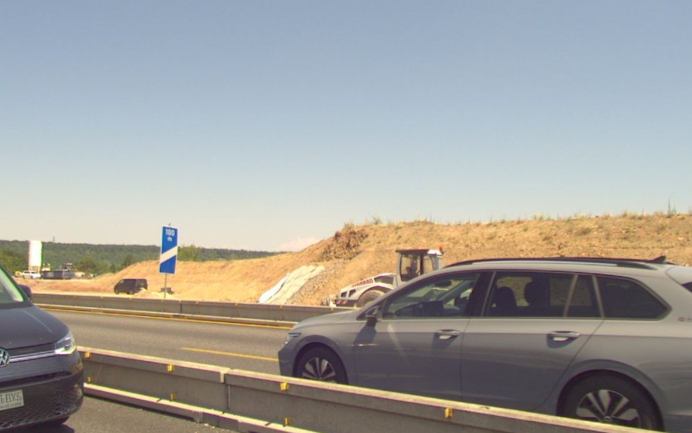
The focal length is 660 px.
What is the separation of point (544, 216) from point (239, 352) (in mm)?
37139

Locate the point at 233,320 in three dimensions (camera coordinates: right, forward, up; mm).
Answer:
(-2765, 15782, -2462)

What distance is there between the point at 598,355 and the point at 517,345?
599 millimetres

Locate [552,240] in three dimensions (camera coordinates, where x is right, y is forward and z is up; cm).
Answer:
(1254, 4128, -147)

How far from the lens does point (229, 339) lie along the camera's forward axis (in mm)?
12751

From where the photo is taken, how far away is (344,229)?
63.1 m

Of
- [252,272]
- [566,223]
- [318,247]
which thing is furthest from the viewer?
[252,272]

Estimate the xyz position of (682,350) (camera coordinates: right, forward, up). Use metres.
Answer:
(2.22, 4.48, -0.86)

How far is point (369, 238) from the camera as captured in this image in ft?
167

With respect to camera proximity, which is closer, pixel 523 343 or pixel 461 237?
pixel 523 343

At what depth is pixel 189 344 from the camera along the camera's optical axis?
11696 millimetres

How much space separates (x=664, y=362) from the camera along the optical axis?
4.53 metres

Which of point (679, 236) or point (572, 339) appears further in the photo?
point (679, 236)

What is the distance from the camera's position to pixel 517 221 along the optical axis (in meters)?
44.8

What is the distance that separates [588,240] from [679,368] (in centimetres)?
3741

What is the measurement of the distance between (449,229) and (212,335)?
35773 millimetres

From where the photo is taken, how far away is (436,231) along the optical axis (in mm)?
47932

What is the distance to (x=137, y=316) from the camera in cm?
1806

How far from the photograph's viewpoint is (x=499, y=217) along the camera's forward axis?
45.7 m

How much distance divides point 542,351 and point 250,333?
954 cm

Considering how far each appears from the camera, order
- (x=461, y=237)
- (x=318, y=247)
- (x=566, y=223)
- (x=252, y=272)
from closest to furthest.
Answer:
1. (x=566, y=223)
2. (x=461, y=237)
3. (x=318, y=247)
4. (x=252, y=272)

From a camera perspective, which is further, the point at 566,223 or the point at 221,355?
the point at 566,223

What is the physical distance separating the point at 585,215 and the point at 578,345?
40788 millimetres
